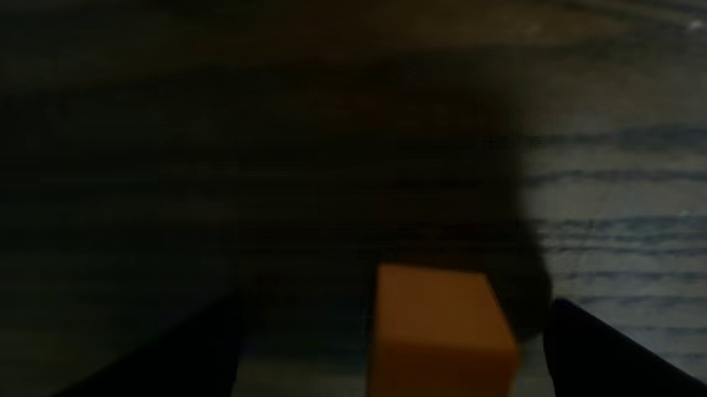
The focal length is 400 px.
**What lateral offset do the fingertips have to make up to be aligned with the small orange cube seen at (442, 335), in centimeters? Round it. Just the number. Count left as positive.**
-1

